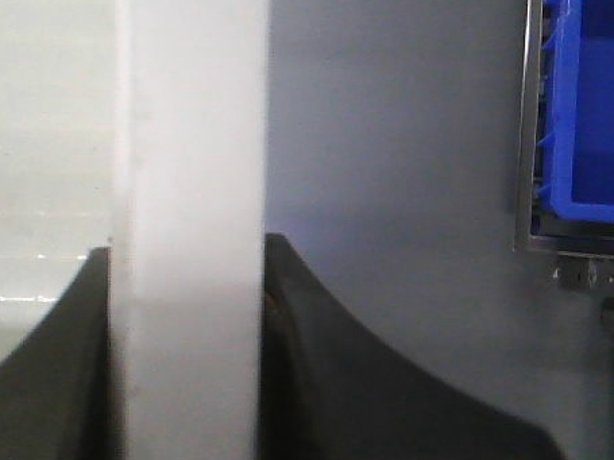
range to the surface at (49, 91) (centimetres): 28.6
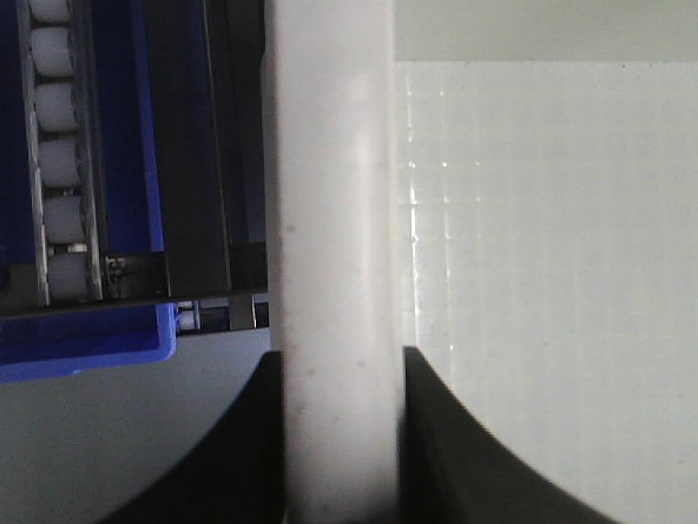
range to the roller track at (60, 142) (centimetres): 36.7
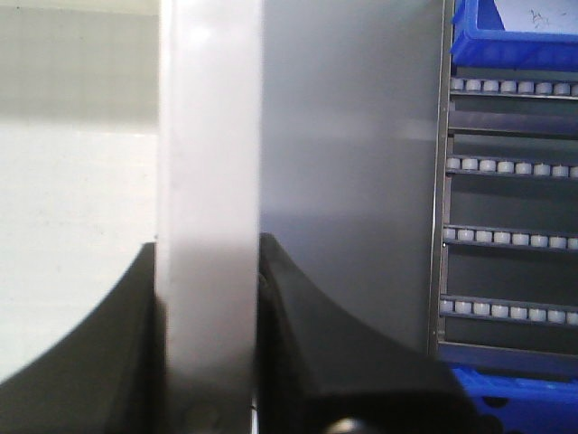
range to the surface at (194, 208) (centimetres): 8.2
